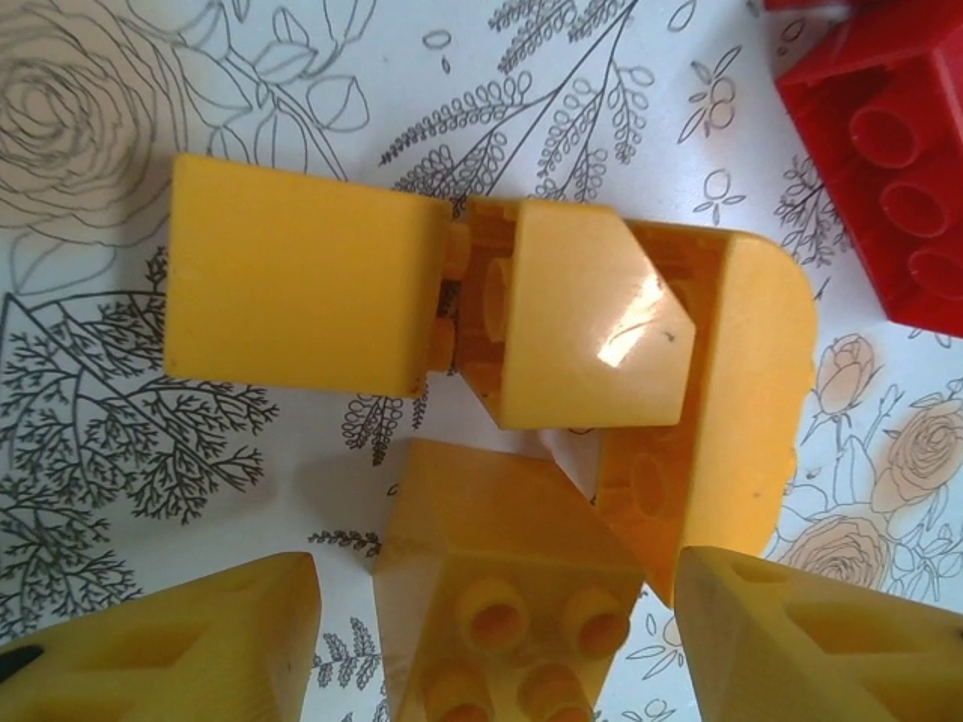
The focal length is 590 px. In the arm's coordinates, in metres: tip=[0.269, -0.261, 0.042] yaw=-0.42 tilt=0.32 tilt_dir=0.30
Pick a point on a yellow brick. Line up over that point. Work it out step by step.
Yellow brick: pixel (504, 588)
Where the gripper would land: (497, 576)
Gap right in the picture ≈ -0.002 m
Gap up in the picture ≈ 0.007 m (as if seen from straight overhead; perspective puts the point's pixel below the landing spot)
Picture right, in the arm's axes = (cos(yaw), sin(yaw)) = (cos(-0.42), sin(-0.42)) = (0.913, -0.408)
Picture up, in the arm's axes = (-sin(yaw), cos(yaw)) = (0.408, 0.913)
Move = gap right · picture right + gap up · picture up = -0.002 · (0.913, -0.408) + 0.007 · (0.408, 0.913) = (0.001, 0.007) m
New position = tip + move = (0.269, -0.261) + (0.001, 0.007) = (0.270, -0.254) m
Length of the move = √(0.001² + 0.007²) = 0.007 m
Already lined up (within 0.02 m)? 0.007 < 0.02, so yes
